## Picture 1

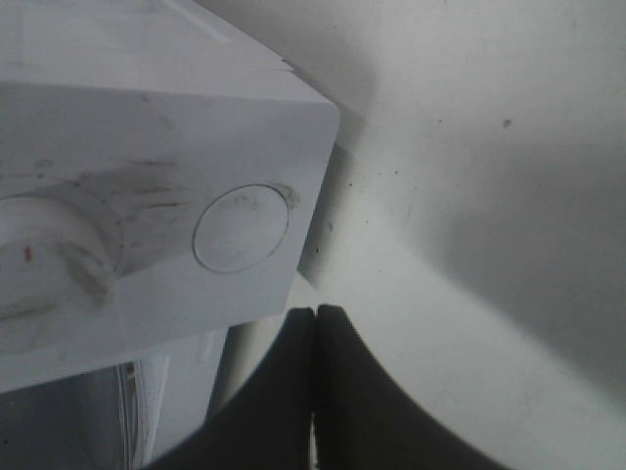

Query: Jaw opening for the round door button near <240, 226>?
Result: 3.5 cm
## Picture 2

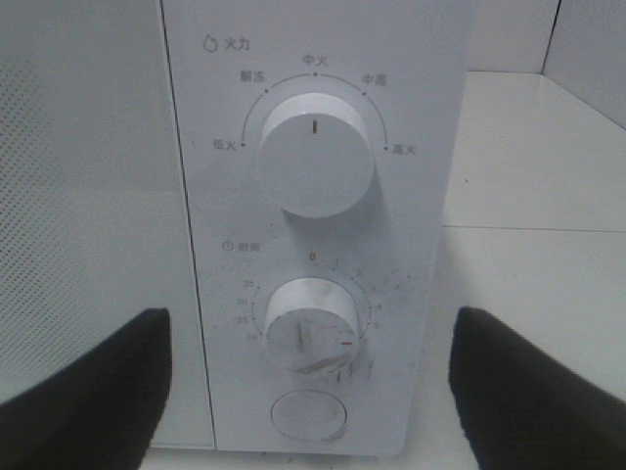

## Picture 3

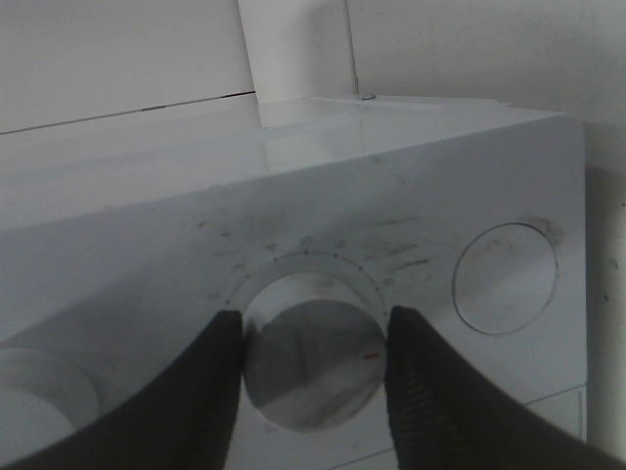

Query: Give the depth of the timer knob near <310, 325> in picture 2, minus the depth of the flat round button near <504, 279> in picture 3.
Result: 3.4 cm
